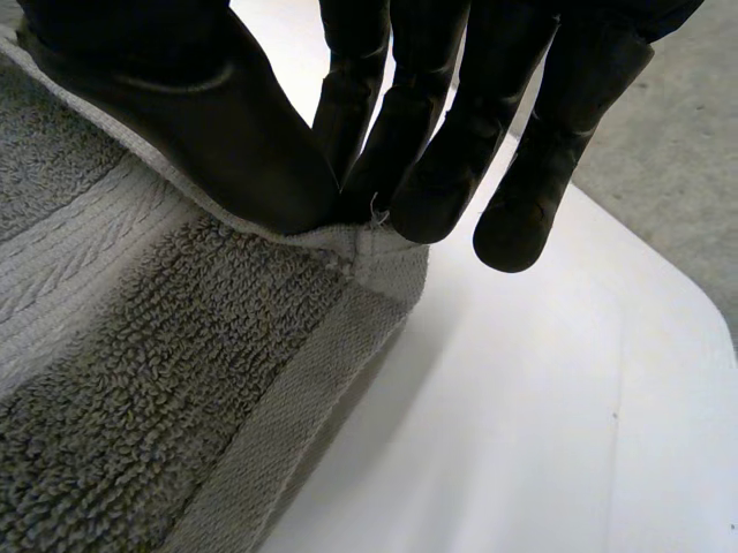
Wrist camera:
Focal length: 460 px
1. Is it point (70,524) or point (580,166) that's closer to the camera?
Point (70,524)
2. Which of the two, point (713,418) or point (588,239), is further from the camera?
Point (588,239)
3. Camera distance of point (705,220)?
18.0 inches
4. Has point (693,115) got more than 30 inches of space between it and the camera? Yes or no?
No
